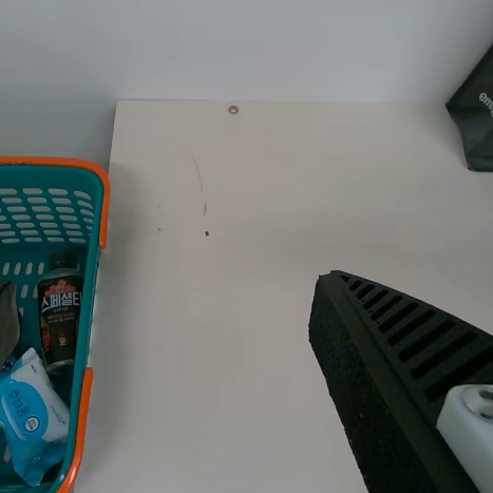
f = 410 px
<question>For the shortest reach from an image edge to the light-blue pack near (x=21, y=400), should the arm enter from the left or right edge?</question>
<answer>left</answer>
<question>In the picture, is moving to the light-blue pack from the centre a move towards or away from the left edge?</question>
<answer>towards</answer>
